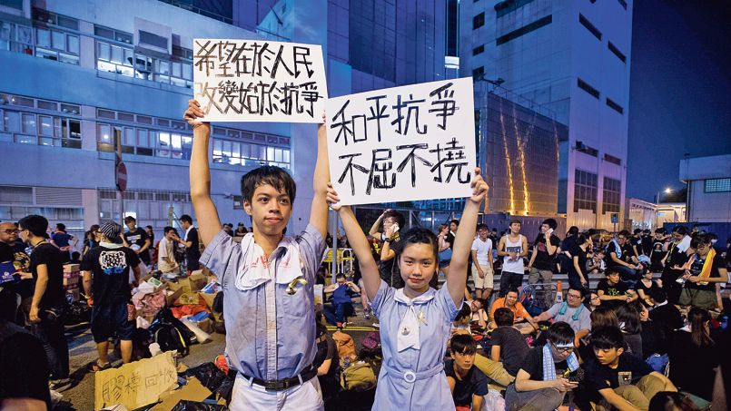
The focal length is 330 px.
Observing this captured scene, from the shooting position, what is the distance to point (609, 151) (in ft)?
113

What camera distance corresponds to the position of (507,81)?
106 ft

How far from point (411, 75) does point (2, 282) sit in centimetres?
2744

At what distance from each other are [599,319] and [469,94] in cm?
392

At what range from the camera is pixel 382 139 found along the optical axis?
2.18 metres

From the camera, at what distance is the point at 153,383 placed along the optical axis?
3795 mm

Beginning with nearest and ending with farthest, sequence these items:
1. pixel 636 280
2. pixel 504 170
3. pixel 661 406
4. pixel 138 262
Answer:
pixel 661 406 < pixel 138 262 < pixel 636 280 < pixel 504 170

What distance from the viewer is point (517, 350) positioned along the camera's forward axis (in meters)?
4.31

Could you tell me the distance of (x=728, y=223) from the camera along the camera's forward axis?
25156mm

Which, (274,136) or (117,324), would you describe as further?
(274,136)

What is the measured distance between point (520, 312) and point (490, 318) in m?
0.74

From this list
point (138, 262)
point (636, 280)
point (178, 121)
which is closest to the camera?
point (138, 262)

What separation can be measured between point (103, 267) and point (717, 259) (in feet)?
31.7

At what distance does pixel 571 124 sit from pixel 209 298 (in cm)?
3143

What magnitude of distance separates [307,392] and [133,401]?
3.17m

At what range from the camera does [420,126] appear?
2119 mm

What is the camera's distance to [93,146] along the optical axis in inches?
551

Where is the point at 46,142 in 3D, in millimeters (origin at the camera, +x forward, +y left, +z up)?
(13148, 12636, 2484)

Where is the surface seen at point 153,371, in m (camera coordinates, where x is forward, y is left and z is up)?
(3.83, 2.44, -1.92)

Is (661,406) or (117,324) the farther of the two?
(117,324)

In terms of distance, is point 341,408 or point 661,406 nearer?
point 661,406

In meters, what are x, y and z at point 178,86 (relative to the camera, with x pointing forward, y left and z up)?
(16.02, 9.03, 5.74)

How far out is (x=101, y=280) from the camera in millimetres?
4320
